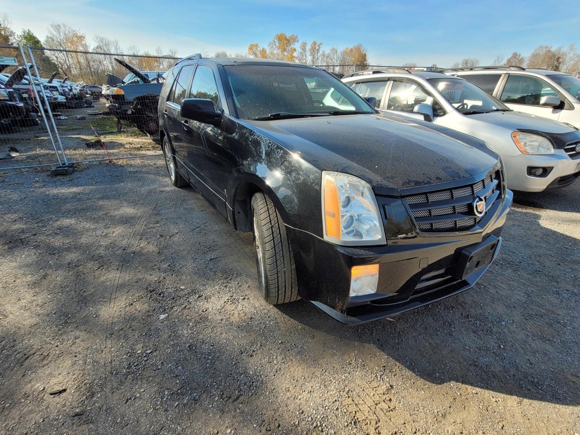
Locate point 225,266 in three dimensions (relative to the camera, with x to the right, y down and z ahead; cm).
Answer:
(-61, 46, 277)

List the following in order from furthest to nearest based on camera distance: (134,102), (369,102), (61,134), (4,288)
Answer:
1. (61,134)
2. (134,102)
3. (369,102)
4. (4,288)

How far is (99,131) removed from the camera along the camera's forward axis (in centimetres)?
1009

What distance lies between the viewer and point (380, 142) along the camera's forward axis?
2.01 meters

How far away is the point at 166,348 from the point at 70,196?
12.7 ft

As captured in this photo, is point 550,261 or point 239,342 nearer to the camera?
point 239,342

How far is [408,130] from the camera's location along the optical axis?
7.86ft

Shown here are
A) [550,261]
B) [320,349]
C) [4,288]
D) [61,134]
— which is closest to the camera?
[320,349]

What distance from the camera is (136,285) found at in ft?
8.17

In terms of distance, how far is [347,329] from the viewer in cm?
208

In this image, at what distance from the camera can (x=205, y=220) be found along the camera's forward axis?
3.67m

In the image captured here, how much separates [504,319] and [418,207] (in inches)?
52.7

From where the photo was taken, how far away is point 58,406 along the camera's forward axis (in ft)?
5.02

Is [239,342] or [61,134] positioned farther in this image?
[61,134]

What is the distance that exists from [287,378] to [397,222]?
1099 millimetres

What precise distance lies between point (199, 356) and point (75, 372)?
70cm

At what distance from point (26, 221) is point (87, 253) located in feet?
4.70

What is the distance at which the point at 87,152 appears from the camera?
727 centimetres

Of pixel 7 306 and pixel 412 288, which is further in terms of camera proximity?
pixel 7 306

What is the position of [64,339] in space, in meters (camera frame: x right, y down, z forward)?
(-1.50, 0.81, 1.95)

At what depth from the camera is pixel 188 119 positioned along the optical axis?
3293 mm

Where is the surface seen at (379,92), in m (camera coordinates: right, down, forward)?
(1.65, -2.29, 5.42)

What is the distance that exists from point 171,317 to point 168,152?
3.34m
